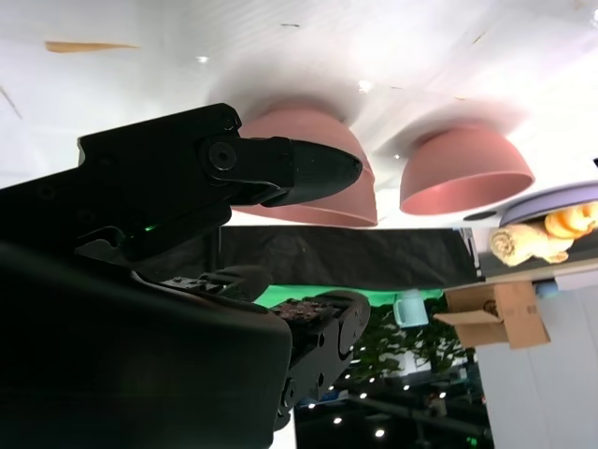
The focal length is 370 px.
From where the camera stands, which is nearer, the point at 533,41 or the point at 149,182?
the point at 149,182

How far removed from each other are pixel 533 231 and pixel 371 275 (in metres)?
0.381

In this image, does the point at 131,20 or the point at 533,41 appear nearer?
the point at 131,20

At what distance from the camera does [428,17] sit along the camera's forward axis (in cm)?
20.5

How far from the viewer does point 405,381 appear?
176.40 inches

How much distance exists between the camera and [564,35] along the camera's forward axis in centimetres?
23.4

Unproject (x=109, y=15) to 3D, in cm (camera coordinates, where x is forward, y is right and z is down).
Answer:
(17.8, -9.4, -10.3)

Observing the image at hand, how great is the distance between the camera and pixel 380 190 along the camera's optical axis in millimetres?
512

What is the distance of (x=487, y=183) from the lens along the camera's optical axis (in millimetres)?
368

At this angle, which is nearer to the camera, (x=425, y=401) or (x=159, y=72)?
(x=159, y=72)

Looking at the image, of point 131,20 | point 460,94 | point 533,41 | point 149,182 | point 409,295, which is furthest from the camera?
point 409,295

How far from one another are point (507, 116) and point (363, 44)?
0.193 m

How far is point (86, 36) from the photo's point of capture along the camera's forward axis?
0.188 m

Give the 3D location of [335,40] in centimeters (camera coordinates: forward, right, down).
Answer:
(21.6, 2.0, -11.0)

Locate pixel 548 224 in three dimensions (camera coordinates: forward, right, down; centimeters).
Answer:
(59.2, 40.1, -0.5)

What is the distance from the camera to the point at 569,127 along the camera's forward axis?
0.379 meters

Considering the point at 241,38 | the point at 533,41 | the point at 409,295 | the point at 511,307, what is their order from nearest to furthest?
the point at 241,38 < the point at 533,41 < the point at 409,295 < the point at 511,307

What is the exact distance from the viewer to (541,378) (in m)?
1.859

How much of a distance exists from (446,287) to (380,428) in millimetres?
4424

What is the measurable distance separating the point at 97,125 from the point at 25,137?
55 millimetres

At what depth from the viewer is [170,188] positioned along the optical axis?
0.262ft

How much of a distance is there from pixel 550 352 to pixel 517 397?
326 millimetres

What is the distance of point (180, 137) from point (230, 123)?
0.015m
